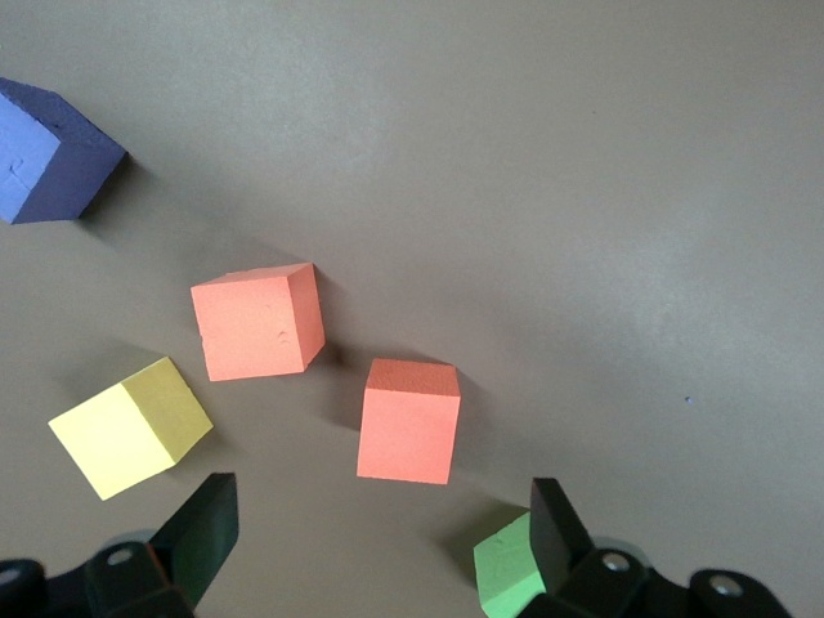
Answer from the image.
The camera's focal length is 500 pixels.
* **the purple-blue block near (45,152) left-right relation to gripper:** left
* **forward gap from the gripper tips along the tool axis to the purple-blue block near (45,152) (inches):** 5.1
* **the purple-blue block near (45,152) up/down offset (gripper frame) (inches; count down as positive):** -5.6
